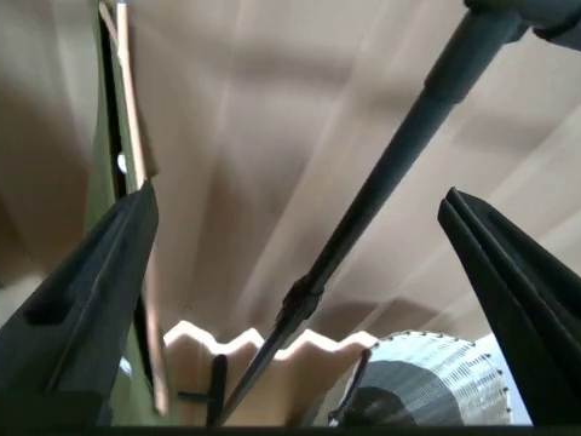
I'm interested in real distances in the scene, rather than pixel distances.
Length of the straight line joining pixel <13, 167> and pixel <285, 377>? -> Around 0.897 metres
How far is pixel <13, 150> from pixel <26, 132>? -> Around 0.036 metres
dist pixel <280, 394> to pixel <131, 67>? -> Around 0.961 metres
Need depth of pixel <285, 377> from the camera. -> Around 1.131 metres
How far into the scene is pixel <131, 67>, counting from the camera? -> Around 0.414 metres
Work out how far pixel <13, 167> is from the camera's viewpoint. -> Around 0.486 metres
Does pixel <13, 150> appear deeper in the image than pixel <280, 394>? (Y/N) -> N
